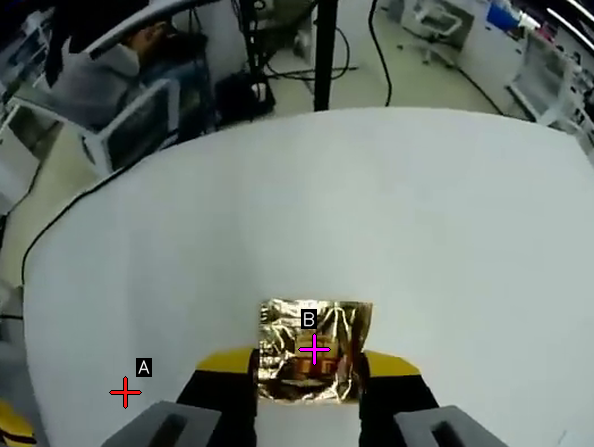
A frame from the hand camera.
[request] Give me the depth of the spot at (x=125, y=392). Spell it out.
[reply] Ten centimetres.
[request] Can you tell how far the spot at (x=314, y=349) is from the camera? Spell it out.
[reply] Twelve centimetres.
